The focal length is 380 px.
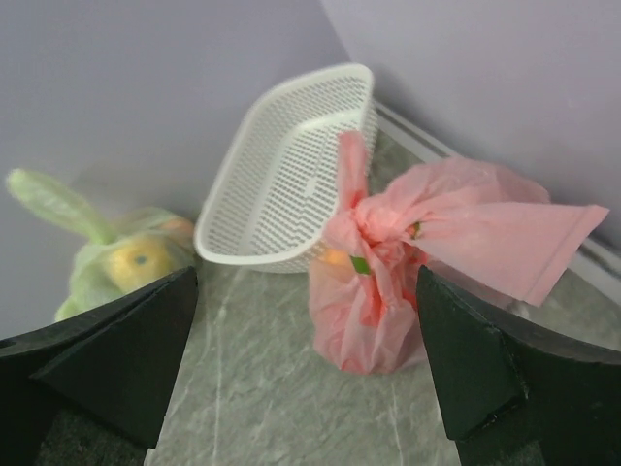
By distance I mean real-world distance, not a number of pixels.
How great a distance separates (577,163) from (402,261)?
20.0 centimetres

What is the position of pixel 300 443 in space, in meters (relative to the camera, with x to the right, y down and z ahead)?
(-0.019, 0.231, 0.413)

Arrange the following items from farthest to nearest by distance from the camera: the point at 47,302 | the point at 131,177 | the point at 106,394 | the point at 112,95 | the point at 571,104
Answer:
1. the point at 47,302
2. the point at 131,177
3. the point at 112,95
4. the point at 571,104
5. the point at 106,394

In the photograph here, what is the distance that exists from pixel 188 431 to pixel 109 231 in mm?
326

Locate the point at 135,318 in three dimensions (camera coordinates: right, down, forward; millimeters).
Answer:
(-49, 23, 101)

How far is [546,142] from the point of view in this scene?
0.380 meters

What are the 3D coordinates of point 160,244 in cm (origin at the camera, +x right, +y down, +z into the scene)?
(-23.9, 2.0, 57.9)

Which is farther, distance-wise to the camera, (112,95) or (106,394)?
(112,95)

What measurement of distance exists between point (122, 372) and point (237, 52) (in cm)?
63.2

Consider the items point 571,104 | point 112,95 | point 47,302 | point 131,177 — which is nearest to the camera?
point 571,104

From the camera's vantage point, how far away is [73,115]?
1.901 feet

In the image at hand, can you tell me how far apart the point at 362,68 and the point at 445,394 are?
0.557 meters

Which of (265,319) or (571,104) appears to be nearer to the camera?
(571,104)

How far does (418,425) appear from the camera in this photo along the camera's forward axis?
0.366m

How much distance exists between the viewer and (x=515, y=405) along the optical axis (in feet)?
0.243

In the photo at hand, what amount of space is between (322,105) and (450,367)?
0.626 meters

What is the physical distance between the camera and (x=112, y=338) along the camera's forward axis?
0.295 feet

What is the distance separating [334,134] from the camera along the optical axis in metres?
0.662

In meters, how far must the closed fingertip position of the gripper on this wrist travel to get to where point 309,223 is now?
0.428

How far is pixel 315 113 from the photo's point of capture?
0.692 metres

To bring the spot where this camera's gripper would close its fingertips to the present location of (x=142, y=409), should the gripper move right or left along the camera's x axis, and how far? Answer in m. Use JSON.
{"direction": "left", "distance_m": 0.044}

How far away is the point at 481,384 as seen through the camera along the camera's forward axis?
0.089 m

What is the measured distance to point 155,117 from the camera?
633mm

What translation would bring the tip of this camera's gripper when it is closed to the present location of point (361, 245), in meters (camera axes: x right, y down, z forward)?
(0.041, -0.007, 0.167)

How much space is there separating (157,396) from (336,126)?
608 mm

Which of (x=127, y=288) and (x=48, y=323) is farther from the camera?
(x=48, y=323)

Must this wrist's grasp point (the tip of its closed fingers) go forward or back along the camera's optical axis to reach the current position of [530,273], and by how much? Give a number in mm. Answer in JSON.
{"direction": "forward", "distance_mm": 74}
